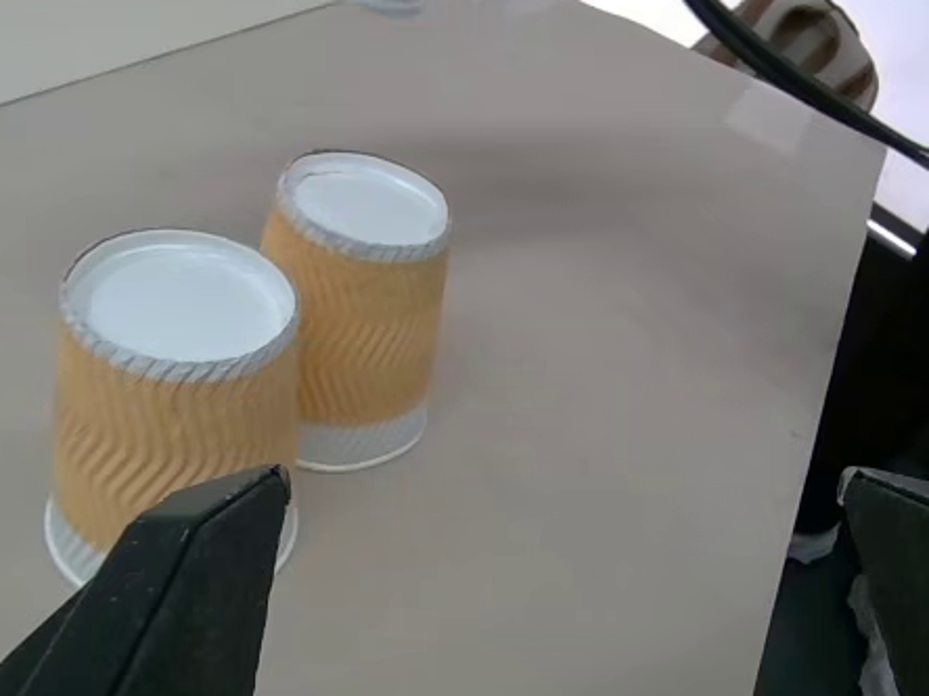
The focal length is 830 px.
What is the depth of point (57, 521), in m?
0.223
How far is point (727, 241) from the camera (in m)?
0.487
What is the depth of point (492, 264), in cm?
40.1
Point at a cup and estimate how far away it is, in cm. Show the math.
Pixel: (180, 320)
Edge pixels: (54, 402), (296, 418)
Size in the image = sqrt((296 - 54)**2 + (418 - 402)**2) = 243 px
Real size ~ 5.7 cm
Depth = focal length * real size / size in the image = 830 * 5.7 / 243 = 19.5 cm
